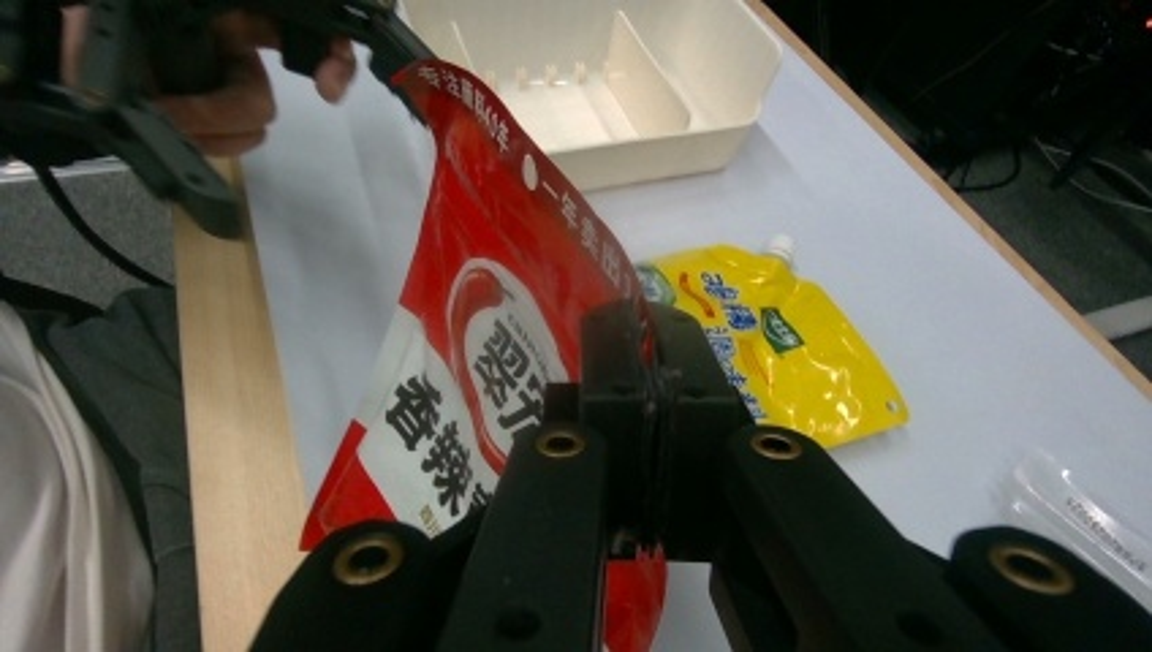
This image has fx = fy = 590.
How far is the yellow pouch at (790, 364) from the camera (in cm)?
36.1
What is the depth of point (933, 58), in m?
1.383
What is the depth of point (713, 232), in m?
0.413
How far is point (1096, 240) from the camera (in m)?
1.495
